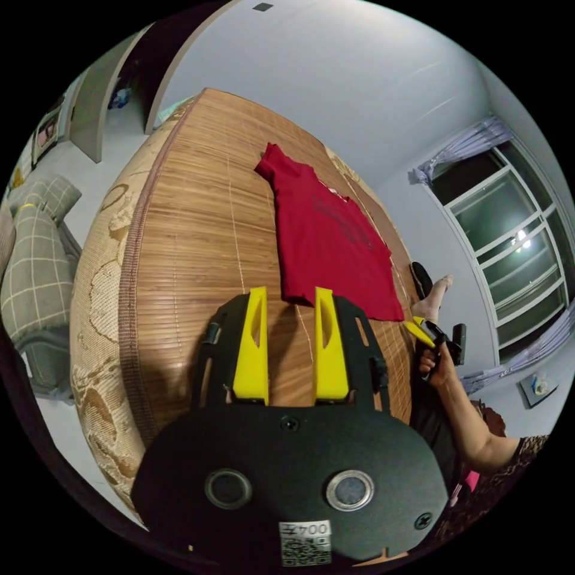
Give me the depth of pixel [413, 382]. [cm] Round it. The photo places pixel [413, 382] at a depth of 43cm.
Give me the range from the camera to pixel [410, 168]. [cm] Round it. Pixel [410, 168] is at a depth of 169cm.
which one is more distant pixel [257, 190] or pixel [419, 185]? Checking pixel [257, 190] against pixel [419, 185], the farther from the camera turns out to be pixel [419, 185].
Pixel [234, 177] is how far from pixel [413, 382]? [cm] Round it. The 3D distance between pixel [413, 382] and pixel [234, 177] comes to 73cm.
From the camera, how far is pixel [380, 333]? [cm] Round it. In this image, the depth of pixel [380, 333] is roughly 36cm.
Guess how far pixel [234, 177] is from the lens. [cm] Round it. Pixel [234, 177] has a depth from the camera of 24cm.
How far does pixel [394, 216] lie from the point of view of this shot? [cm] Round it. Pixel [394, 216] has a depth from the camera of 201cm.
